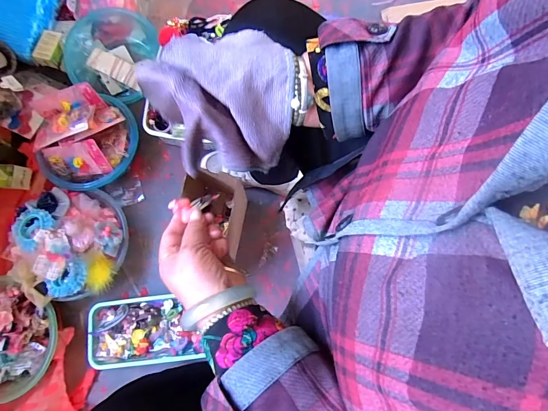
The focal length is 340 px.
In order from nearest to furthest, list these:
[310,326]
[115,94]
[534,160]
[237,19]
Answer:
[534,160]
[310,326]
[237,19]
[115,94]

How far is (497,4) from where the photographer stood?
0.200 meters

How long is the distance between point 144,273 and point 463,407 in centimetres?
75.0

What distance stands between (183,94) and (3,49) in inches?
33.13

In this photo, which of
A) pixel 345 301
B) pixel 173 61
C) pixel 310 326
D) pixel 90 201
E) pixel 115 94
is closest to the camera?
pixel 345 301

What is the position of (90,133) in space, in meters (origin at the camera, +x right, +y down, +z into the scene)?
(-0.383, -0.152, 0.722)

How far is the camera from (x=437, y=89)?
0.747ft

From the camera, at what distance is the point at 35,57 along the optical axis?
2.867ft

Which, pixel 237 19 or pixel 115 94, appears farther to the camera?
pixel 115 94

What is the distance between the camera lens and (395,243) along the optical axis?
195 millimetres

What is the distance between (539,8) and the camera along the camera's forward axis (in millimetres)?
176

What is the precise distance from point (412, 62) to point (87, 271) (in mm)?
669

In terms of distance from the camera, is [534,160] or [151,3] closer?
[534,160]

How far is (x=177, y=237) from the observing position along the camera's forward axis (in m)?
0.365

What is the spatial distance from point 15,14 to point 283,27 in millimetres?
855

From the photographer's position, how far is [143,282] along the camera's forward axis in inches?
30.52

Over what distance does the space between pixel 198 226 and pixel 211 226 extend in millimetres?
18

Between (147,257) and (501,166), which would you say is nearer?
(501,166)

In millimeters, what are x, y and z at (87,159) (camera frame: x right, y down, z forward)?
(-394, -97, 729)

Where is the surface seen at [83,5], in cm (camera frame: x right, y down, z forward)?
(-51.8, -54.3, 93.6)

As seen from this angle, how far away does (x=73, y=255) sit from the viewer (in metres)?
0.666

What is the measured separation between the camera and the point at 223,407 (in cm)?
26.4

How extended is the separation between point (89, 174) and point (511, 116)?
780 millimetres
